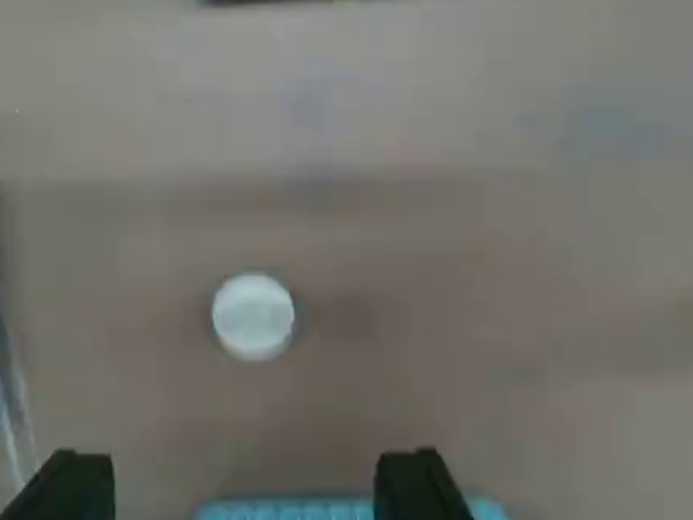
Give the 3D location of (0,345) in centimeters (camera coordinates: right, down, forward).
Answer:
(-26.1, 6.5, 44.0)

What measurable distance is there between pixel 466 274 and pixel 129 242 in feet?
0.81

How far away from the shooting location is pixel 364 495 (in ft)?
1.64

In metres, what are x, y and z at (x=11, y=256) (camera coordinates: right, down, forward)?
(-0.246, -0.002, 0.430)

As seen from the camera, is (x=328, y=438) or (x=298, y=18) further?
(x=328, y=438)

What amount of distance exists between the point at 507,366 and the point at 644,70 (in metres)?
0.23

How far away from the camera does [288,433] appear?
0.48m

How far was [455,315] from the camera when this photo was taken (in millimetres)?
472

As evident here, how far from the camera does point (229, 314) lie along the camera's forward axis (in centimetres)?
45.2

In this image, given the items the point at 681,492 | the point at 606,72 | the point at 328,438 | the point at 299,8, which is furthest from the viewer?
the point at 681,492

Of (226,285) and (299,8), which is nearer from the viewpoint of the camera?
(299,8)

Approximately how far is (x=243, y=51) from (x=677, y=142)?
0.31m

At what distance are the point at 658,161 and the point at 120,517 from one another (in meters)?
0.50

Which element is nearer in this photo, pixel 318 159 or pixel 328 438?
pixel 318 159

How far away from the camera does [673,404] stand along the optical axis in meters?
0.51

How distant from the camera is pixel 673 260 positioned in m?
0.48

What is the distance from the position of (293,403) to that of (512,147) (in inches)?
9.82

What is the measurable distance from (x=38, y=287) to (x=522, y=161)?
363 millimetres

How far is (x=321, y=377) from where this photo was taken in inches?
18.65

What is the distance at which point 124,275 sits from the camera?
441mm

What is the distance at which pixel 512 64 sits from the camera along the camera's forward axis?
43.2cm

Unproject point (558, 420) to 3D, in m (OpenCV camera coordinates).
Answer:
(0.166, 0.127, 0.500)

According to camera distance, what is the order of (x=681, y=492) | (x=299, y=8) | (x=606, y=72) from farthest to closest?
(x=681, y=492) > (x=606, y=72) > (x=299, y=8)
